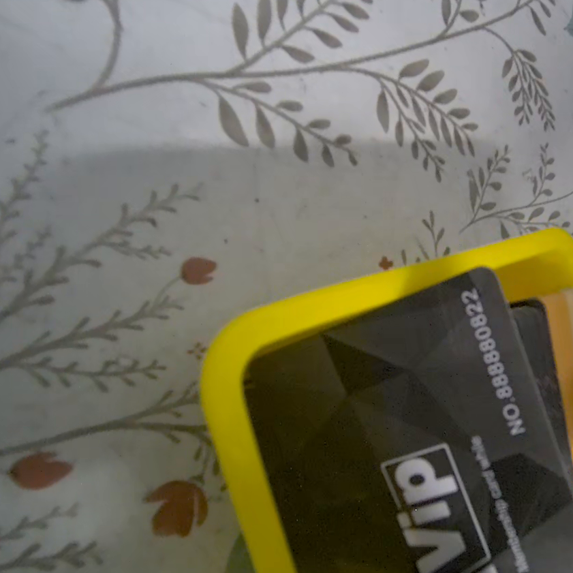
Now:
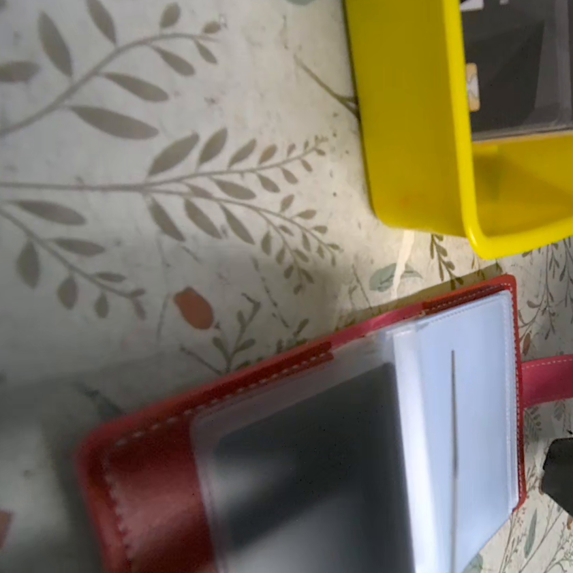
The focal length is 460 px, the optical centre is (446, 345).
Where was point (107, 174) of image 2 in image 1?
out of view
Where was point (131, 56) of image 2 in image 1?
out of view
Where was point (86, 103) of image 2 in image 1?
out of view
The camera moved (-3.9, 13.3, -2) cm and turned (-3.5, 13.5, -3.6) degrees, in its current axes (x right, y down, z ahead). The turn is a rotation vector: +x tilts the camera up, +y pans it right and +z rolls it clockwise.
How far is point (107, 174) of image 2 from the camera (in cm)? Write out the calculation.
In image 1: out of view, so can't triangulate
Estimated depth ≈ 8.4 cm
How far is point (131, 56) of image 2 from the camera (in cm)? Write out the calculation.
In image 1: out of view, so can't triangulate
Estimated depth ≈ 8.6 cm
